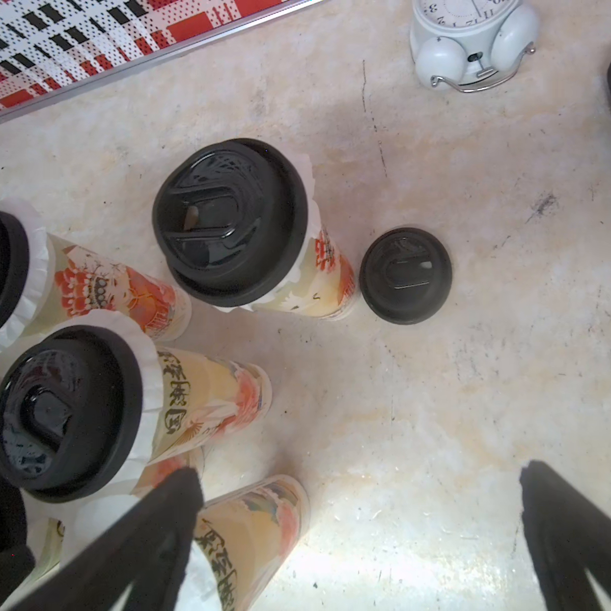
1. gripper to the white alarm clock: go left or go right? Reply in plain English.
My answer: right.
2. What's the distance from the claw tips to the spare lid? Reply in plain English.
I estimate 24.5 cm.
3. How far does the TCP still need to travel forward to reach the level of the white alarm clock? Reply in plain English.
32.5 cm ahead.
